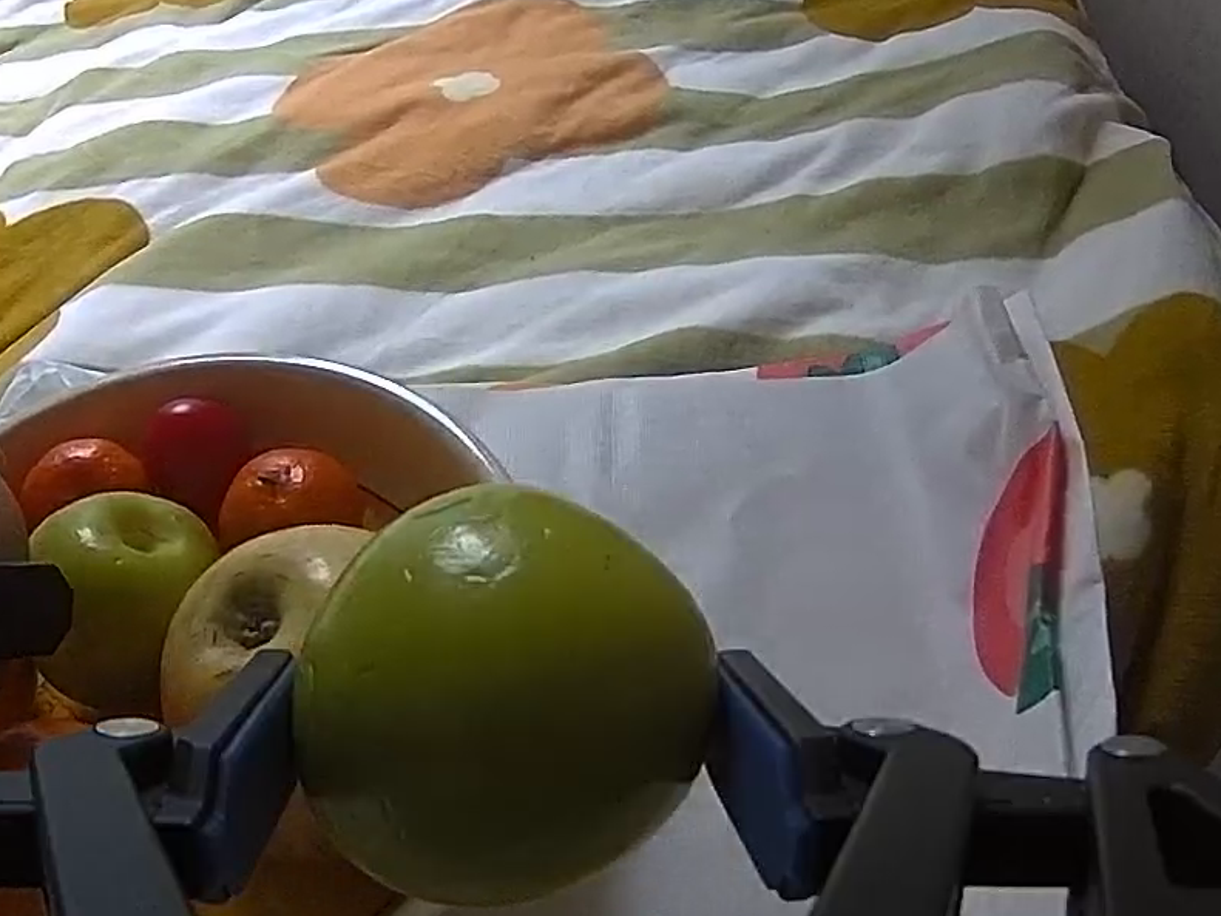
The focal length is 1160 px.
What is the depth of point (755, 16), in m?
0.848
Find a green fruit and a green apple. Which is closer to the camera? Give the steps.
Green fruit: pixel (500, 703), depth ≈ 11.3 cm
Green apple: pixel (133, 549), depth ≈ 25.3 cm
Depths: 11.3 < 25.3
Closer: green fruit
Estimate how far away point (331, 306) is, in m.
0.673
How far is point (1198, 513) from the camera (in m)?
0.464
